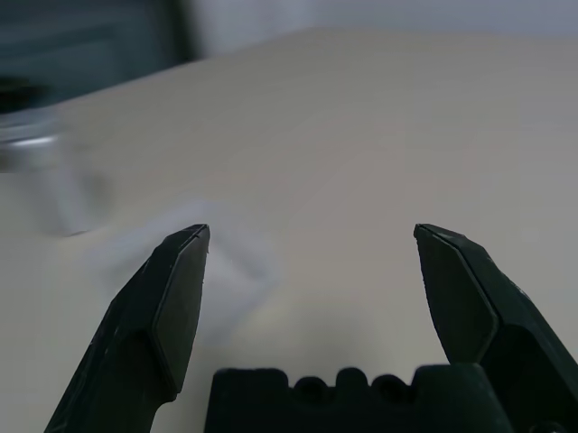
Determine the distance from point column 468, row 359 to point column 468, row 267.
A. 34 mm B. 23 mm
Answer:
B
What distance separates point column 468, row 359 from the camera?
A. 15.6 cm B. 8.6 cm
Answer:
B
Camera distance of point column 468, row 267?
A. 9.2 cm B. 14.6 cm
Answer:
A
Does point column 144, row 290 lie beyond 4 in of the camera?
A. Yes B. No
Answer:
B
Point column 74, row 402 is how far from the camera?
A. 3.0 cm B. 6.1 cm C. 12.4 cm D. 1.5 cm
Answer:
B
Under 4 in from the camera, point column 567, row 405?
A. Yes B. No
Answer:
A
